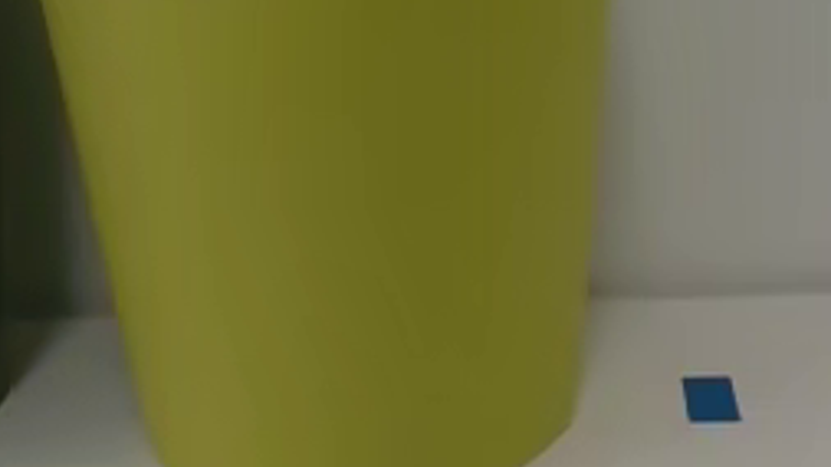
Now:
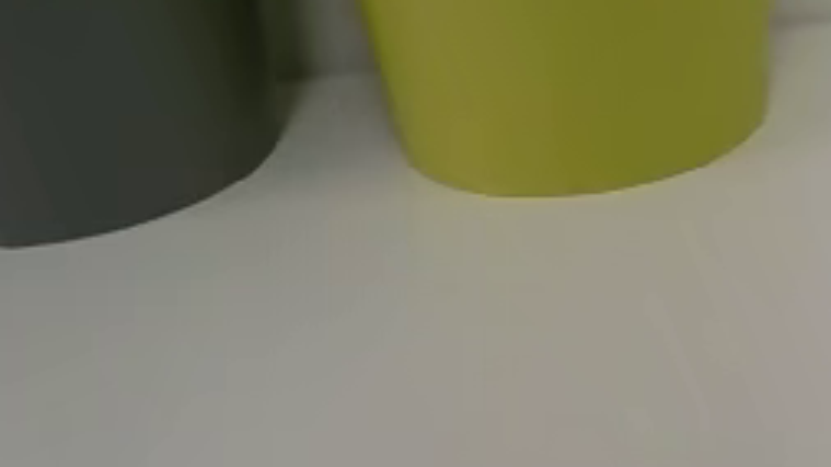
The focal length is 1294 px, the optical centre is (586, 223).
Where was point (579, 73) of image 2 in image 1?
[356, 372]
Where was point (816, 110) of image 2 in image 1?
[639, 411]
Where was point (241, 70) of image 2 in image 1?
out of view
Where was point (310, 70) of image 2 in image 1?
[76, 309]
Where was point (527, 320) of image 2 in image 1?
out of view
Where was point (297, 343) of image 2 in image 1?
out of view
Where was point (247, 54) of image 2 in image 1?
out of view
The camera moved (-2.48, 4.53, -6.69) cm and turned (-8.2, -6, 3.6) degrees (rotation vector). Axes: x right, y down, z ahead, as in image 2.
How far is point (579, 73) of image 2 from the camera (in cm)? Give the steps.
In image 1: (356, 372)
Lens distortion: small
With the camera's turn undone = (356, 372) rotated by (8.2, 6, -3.6) degrees = (499, 195)
Parallax in y = 195 − 73 = 122 px
Pixels from centre = 195 − 223 = -28 px
Depth = (focal length × move down − pixels from centre × move ahead) / parallax = (1294 × 4.53 − (-28) × (-6.69)) / 122 = (5861.82 − 187.32) / 122 = 5674.5 / 122 = 46.5 cm
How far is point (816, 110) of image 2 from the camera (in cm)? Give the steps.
In image 1: (639, 411)
Lens distortion: small
With the camera's turn undone = (639, 411) rotated by (8.2, 6, -3.6) degrees = (781, 217)
Parallax in y = 217 − 110 = 107 px
Pixels from centre = 217 − 223 = -6 px
Depth = (focal length × move down − pixels from centre × move ahead) / parallax = (1294 × 4.53 − (-6) × (-6.69)) / 107 = (5861.82 − 40.14) / 107 = 5821.68 / 107 = 54.4 cm
